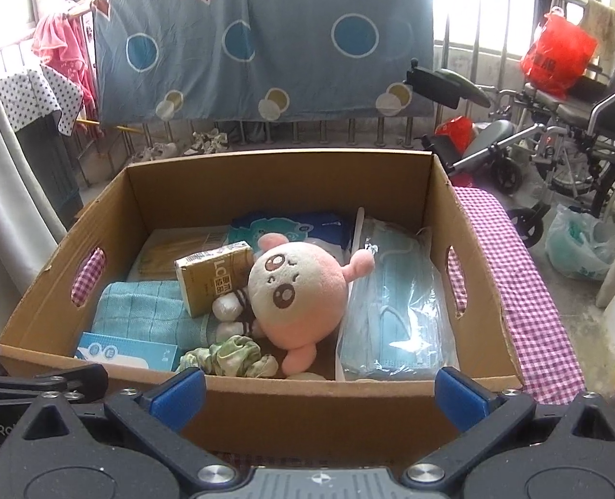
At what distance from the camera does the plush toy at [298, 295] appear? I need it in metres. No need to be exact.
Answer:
0.27 metres.
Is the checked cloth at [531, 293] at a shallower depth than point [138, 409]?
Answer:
No.
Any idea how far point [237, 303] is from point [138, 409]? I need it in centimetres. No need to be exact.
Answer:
24 centimetres.
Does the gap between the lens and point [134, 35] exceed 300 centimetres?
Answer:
No.
